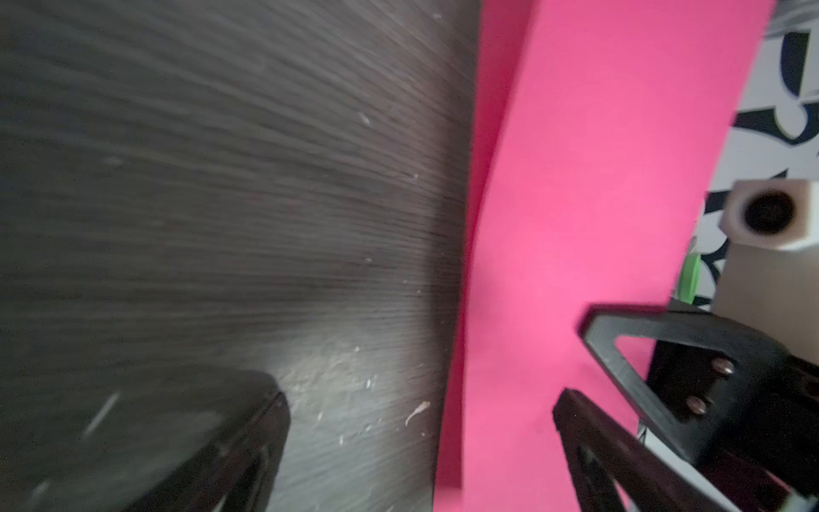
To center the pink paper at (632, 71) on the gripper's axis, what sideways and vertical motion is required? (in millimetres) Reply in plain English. To center the pink paper at (632, 71) on the tool axis, the gripper moves 81 millimetres right and 94 millimetres up.
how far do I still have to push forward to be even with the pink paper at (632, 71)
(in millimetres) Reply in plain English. Ignoring sideways offset, the pink paper at (632, 71) is ahead of the fingertips along the gripper's axis by 60 millimetres.
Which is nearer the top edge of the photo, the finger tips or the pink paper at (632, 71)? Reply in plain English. The pink paper at (632, 71) is nearer the top of the photo than the finger tips.
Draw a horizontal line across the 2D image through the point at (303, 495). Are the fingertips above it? Yes.
